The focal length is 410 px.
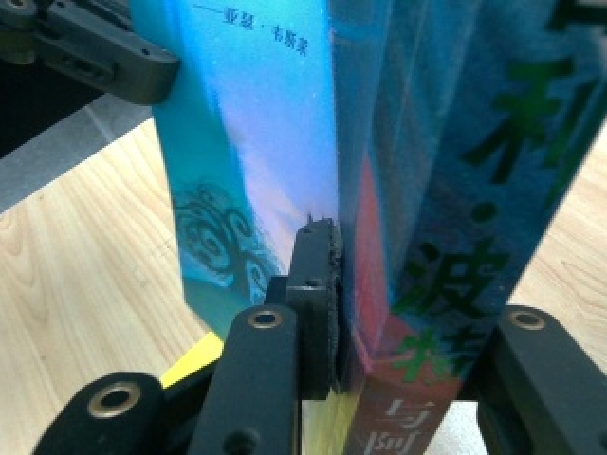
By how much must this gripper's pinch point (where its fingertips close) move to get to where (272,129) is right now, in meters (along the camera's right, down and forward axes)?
(-0.027, -0.039, 0.025)

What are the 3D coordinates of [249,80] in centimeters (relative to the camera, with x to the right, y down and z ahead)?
(-1.7, -4.8, 13.5)

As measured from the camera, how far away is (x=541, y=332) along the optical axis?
2.52 inches

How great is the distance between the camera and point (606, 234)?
0.244m

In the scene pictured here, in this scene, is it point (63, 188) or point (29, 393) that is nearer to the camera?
point (29, 393)

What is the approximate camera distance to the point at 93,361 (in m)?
0.284

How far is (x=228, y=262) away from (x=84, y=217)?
224 mm

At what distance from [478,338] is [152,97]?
143mm

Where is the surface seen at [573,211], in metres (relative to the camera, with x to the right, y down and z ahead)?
(0.178, -0.011, 0.257)

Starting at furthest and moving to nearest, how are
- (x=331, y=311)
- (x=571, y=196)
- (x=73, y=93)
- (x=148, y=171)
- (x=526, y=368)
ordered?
1. (x=73, y=93)
2. (x=148, y=171)
3. (x=571, y=196)
4. (x=331, y=311)
5. (x=526, y=368)

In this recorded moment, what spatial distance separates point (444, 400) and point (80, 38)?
15.0 cm

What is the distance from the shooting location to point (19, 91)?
123.8cm

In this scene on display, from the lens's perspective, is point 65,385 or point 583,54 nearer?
point 583,54

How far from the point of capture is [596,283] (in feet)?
0.755

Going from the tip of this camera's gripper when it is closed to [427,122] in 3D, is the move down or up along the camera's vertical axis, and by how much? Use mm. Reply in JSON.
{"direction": "up", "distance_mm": 17}

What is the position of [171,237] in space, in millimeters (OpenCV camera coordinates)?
(-100, 8, 325)

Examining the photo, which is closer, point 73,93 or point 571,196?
point 571,196

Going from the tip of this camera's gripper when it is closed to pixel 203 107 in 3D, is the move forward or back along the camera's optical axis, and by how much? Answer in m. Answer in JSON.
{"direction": "forward", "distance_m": 0.046}

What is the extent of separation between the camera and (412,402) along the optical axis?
0.226 feet

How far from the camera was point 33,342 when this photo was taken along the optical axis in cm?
30.3

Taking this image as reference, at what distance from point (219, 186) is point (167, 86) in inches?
1.67

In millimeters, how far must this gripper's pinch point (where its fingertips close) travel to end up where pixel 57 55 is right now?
120

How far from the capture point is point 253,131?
14.4cm

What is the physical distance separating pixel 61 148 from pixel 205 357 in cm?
143.1

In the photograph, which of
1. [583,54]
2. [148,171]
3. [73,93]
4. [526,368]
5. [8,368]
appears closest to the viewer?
[583,54]

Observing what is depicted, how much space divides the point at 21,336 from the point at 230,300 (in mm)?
199

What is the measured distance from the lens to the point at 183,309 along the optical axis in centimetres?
28.8
